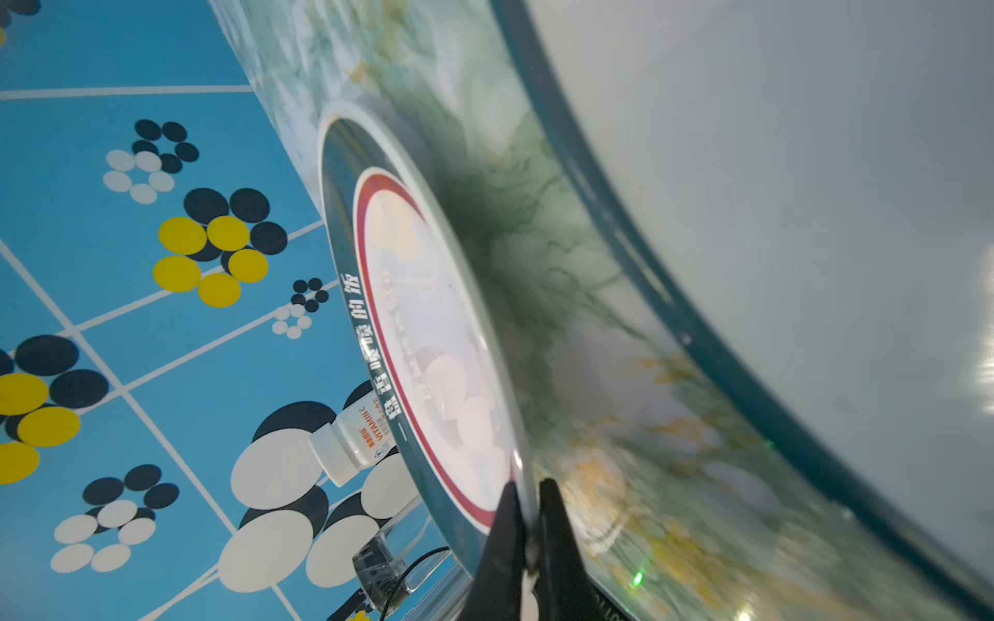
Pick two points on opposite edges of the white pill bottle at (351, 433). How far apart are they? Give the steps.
Actual size ~ 4.4 cm
Endpoints: (338, 415), (373, 465)
Size in the image = sqrt((373 - 338)**2 + (465 - 415)**2) = 61 px
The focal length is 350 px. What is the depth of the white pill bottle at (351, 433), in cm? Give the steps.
Distance from the camera = focal length * actual size / size in the image = 350 * 4.4 / 61 = 25.2 cm
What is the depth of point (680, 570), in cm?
10.9
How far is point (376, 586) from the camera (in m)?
0.317
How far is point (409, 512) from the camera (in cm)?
38.1
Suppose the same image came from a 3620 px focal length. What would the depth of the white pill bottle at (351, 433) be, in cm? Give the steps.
Distance from the camera = focal length * actual size / size in the image = 3620 * 4.4 / 61 = 261.1 cm
